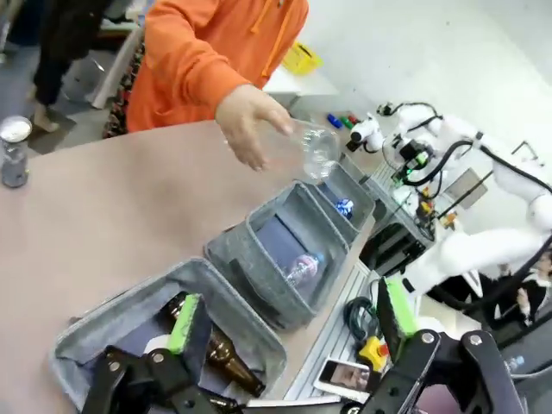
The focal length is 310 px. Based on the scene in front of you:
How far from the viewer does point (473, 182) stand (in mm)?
2299

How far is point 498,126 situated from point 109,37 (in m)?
3.822

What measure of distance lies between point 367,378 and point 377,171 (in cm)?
177.9

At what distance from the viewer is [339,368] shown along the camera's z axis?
2.345 ft

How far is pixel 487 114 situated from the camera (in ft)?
9.221

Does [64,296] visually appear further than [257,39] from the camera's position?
No

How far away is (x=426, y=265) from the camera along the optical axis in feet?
3.010

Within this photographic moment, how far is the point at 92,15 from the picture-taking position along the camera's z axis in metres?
0.983

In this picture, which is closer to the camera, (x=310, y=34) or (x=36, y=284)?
(x=36, y=284)

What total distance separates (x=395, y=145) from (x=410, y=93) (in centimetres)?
274.9

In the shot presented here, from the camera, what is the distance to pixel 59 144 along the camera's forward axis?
57.61 inches

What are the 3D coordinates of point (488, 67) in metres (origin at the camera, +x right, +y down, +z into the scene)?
(2.329, -1.586, 2.612)

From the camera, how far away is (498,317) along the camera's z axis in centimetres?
209.5

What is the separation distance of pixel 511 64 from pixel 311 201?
3427 millimetres

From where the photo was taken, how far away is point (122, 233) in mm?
482

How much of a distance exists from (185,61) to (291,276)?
0.465 meters

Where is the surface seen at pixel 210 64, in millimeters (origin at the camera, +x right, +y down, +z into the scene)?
(-112, -251, 483)

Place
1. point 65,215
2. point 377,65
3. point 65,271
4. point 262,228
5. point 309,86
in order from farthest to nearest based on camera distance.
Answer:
point 377,65, point 309,86, point 262,228, point 65,215, point 65,271

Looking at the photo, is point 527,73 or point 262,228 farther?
point 527,73

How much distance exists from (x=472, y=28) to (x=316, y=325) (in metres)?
3.586

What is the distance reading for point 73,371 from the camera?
28.9 cm

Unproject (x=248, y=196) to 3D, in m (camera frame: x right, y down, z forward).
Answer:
(-0.069, -0.039, 0.765)

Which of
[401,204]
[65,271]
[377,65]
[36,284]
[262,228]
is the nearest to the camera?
[36,284]
